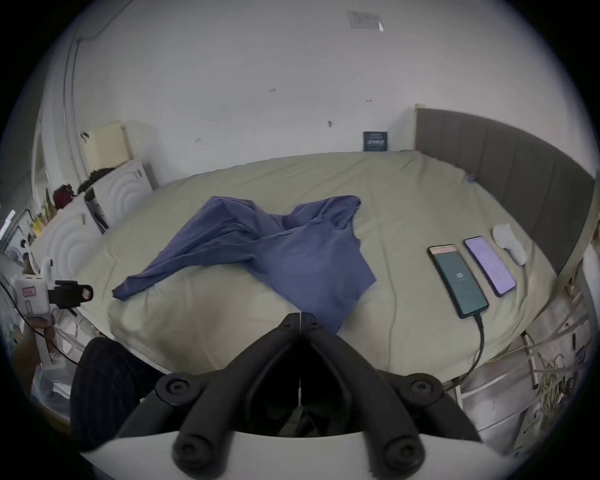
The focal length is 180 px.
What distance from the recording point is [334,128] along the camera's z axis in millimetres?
1004

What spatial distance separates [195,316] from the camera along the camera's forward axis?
25.5 centimetres

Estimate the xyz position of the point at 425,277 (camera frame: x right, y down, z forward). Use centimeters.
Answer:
(22.4, 6.7, 26.2)

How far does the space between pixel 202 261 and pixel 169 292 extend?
0.10 metres

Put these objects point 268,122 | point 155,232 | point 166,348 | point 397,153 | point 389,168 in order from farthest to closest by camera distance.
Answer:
point 268,122, point 397,153, point 389,168, point 155,232, point 166,348

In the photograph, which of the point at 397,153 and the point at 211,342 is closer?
the point at 211,342

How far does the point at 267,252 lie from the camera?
0.32 metres

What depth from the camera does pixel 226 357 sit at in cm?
20.4

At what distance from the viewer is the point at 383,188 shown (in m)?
0.52

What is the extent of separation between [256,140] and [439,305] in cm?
129.6

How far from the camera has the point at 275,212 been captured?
473mm

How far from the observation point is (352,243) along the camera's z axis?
0.33 metres

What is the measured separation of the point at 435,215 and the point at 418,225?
0.274 feet

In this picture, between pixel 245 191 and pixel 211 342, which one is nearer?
pixel 211 342

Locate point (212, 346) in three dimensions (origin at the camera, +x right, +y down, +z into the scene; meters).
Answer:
(-0.133, 0.161, 0.216)

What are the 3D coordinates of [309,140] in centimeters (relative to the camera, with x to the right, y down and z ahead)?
(6.1, -67.0, 107.4)

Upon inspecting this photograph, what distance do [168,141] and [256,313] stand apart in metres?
1.61

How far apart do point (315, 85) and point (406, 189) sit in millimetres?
901

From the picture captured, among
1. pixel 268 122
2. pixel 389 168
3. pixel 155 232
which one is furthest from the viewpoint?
pixel 268 122

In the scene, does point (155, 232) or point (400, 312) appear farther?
point (155, 232)

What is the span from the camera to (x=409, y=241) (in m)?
0.33

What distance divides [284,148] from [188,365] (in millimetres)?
1241

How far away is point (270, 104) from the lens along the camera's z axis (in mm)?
920
